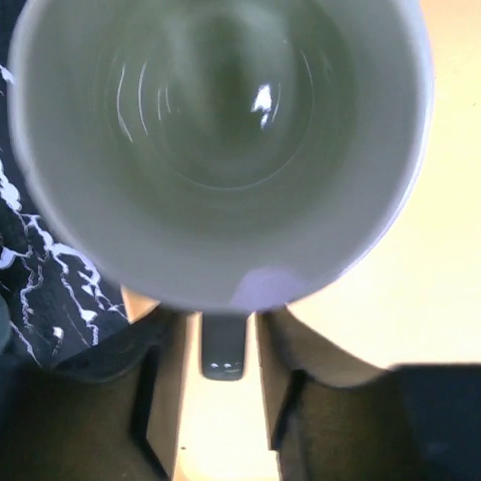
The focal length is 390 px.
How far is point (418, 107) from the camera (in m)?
0.080
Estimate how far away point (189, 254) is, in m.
0.108
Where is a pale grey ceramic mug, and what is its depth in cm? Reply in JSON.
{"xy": [222, 149], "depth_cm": 16.4}
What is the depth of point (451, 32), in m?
0.149
